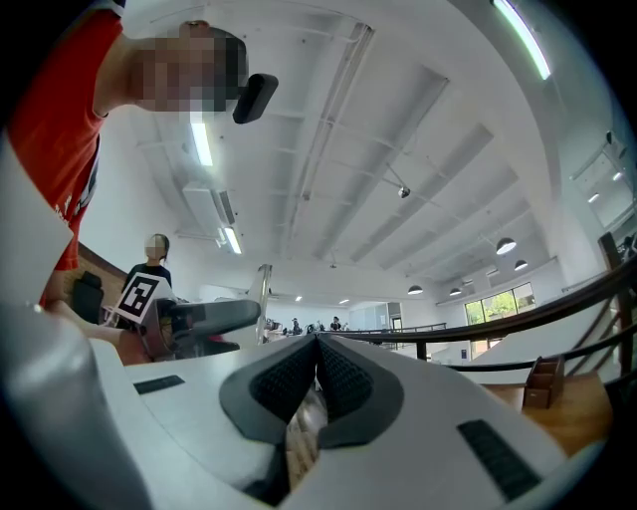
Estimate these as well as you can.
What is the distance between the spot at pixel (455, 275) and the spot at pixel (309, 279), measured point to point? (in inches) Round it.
259 inches
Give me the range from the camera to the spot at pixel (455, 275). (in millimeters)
5467 millimeters
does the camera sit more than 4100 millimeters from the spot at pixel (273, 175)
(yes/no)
no
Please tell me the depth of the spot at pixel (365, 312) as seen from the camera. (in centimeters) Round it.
593 centimeters
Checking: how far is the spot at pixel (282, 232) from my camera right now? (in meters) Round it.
3.97 meters
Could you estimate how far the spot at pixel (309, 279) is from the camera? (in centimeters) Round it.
510 centimeters
